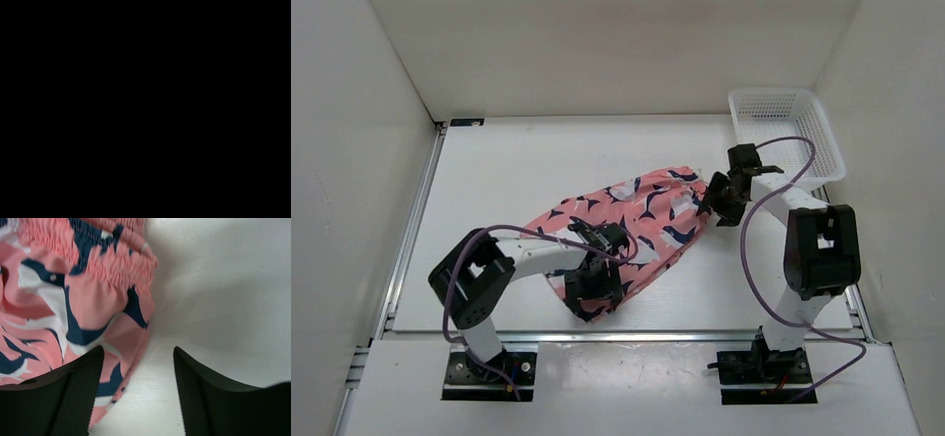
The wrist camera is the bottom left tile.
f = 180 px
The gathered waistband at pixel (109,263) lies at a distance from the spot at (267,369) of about 0.17 metres.
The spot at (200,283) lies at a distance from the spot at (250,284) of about 0.03 metres.
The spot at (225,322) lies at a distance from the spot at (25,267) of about 0.17 metres.
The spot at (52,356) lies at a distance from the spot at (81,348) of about 0.08 metres.
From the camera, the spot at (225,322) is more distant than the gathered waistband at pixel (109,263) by 0.02 metres.
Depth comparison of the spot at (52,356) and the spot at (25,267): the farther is the spot at (52,356).
